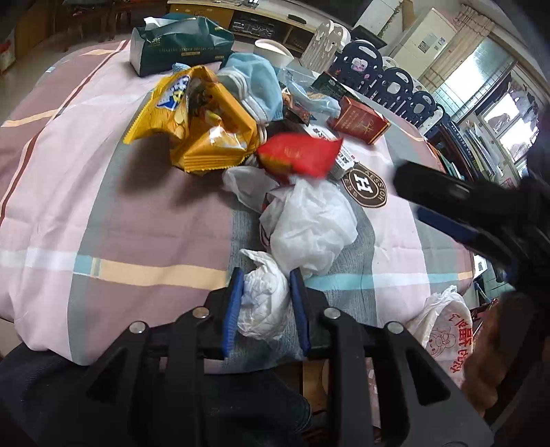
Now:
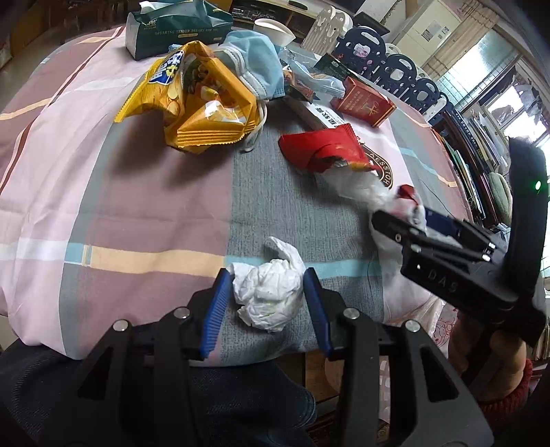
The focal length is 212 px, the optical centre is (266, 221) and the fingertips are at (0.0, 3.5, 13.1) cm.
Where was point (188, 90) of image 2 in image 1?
[192, 113]
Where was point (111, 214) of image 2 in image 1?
[119, 230]
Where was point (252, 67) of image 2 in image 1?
[254, 92]
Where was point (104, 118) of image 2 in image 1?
[110, 136]
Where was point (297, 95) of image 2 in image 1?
[294, 117]
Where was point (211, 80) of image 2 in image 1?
[215, 105]
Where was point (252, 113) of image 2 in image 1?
[252, 138]
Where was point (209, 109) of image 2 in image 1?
[213, 135]
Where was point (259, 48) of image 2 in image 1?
[261, 73]
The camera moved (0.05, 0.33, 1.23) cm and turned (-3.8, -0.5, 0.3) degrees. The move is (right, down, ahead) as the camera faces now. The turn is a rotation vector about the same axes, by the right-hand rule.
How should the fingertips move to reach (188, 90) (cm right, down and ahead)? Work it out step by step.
In image 1: (192, 113)
Lens distortion: too large to triangulate
Estimated depth ≈ 13.7 cm
Right of the camera ≈ -6.2 cm
Down from the camera ≈ -10.4 cm
Offset = (right, down, depth) - fingertips = (-6.2, -10.4, 13.7) - (0.0, 3.5, 13.1) = (-6.2, -13.9, 0.6) cm
Would the fingertips close on that exact spot? no
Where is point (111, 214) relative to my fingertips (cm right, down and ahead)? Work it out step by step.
In image 1: (119, 230)
Lens distortion: too large to triangulate
Estimated depth ≈ 12.0 cm
Right of the camera ≈ -10.9 cm
Down from the camera ≈ -0.4 cm
Offset = (right, down, depth) - fingertips = (-10.9, -0.4, 12.0) - (0.0, 3.5, 13.1) = (-10.9, -3.9, -1.1) cm
Would the fingertips close on that exact spot? no
